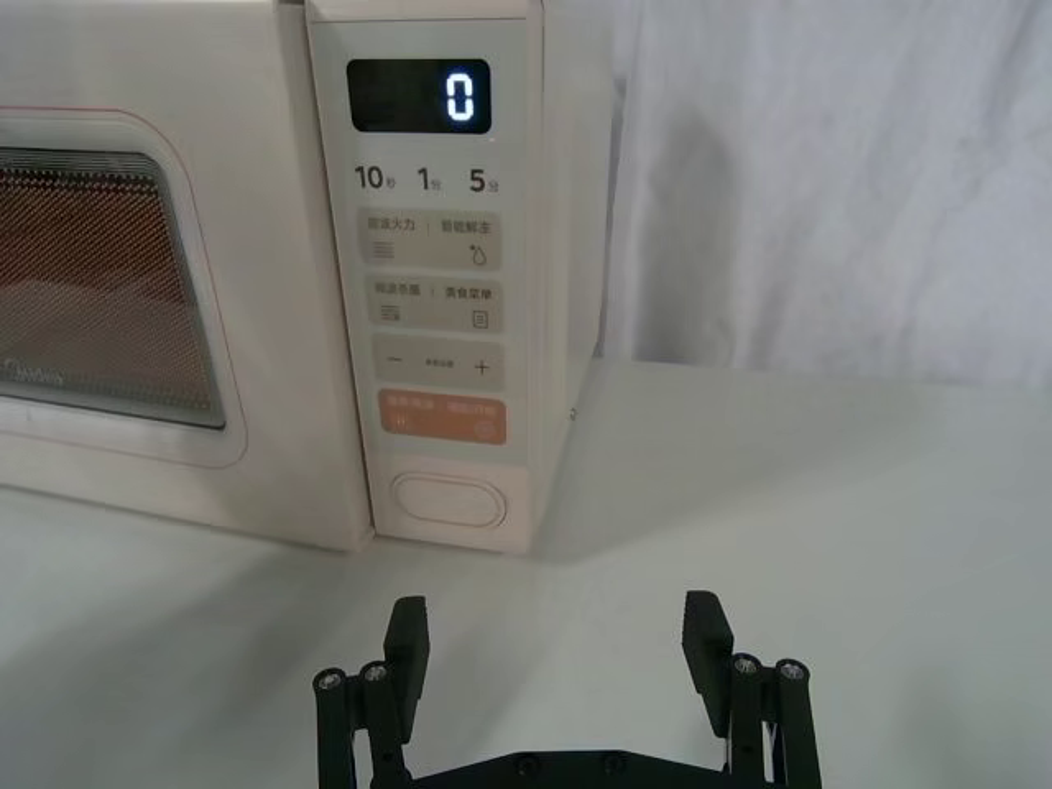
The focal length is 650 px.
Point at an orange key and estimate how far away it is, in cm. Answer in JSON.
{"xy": [441, 416], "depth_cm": 29.1}
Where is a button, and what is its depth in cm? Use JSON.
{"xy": [447, 498], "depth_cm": 31.4}
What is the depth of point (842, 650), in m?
0.289
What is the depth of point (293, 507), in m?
0.342
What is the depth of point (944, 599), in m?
0.316
